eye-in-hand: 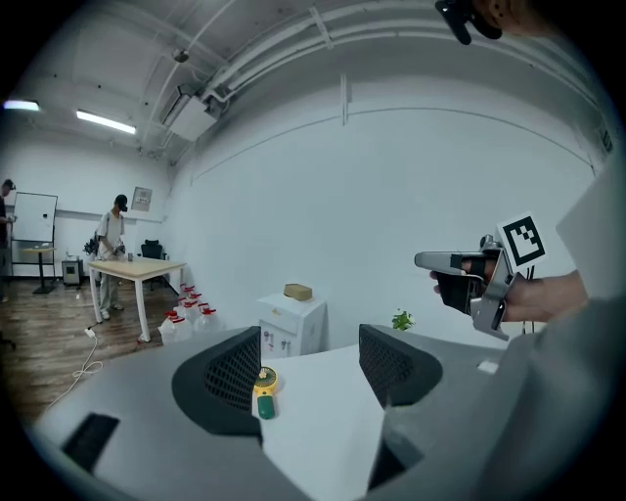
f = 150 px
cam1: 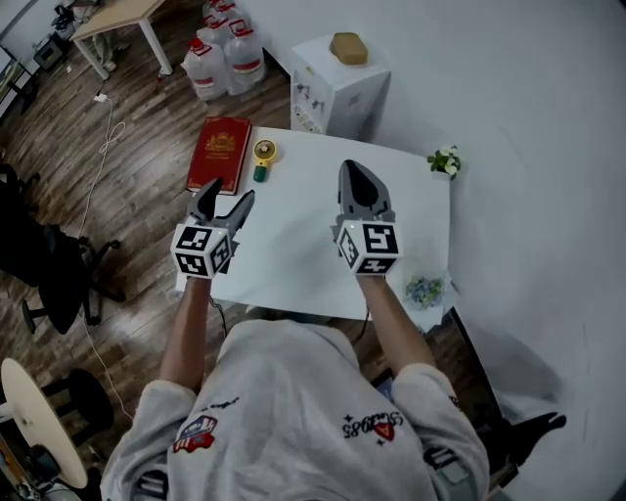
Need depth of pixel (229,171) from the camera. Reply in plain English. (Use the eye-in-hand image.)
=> Roughly 1.46 meters from the viewpoint.
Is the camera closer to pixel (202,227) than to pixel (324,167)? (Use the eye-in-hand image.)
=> No.
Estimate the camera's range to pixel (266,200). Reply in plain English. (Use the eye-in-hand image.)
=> About 1.16 meters.
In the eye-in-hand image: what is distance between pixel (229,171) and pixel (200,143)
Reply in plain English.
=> Close to 1.86 meters.
